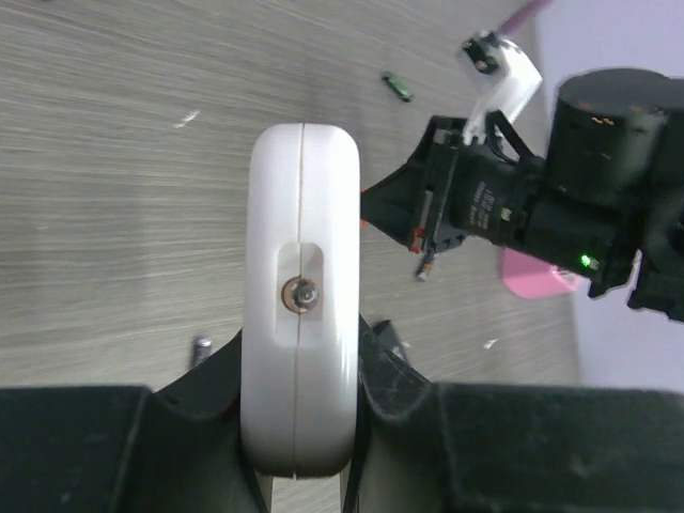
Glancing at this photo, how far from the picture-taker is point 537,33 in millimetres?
829

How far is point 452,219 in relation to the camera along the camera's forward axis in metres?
0.34

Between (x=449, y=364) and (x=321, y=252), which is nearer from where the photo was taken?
(x=321, y=252)

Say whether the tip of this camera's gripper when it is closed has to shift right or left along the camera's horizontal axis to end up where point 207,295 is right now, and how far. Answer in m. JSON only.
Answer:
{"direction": "left", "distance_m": 0.084}

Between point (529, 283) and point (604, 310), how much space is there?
245 millimetres

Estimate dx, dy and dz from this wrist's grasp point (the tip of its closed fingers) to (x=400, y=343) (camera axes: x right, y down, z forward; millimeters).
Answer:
(69, 66, 307)

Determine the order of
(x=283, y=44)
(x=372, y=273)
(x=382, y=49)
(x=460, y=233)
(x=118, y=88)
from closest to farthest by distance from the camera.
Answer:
(x=118, y=88) < (x=460, y=233) < (x=283, y=44) < (x=372, y=273) < (x=382, y=49)

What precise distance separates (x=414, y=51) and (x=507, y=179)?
1.014 ft

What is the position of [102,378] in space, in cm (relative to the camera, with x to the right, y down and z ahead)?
(-14.5, 7.4, 27.0)

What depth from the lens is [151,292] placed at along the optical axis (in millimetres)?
297

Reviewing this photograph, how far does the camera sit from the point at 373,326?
0.44 meters

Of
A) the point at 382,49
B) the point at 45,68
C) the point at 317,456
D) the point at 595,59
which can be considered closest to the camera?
the point at 317,456

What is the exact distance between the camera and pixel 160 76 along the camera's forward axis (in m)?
0.32

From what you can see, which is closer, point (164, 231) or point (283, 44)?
point (164, 231)

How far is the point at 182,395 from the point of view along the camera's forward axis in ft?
0.25

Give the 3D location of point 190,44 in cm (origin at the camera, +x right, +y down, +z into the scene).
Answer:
(-11.4, -16.0, 34.0)

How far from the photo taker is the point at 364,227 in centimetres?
45.0

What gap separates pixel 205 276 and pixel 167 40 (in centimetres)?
17.5

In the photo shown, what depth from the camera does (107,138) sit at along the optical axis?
289 millimetres

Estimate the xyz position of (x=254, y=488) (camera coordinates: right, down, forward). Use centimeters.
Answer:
(-1.8, 4.8, 9.3)

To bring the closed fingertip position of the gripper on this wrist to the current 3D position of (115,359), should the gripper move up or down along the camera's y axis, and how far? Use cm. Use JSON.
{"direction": "down", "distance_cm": 4.5}

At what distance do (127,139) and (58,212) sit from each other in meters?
0.07

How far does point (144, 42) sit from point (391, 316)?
0.32 m

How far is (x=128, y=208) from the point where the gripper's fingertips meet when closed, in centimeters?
19.8

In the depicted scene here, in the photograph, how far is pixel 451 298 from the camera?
1.762ft

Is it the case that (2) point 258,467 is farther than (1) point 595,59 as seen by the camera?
No
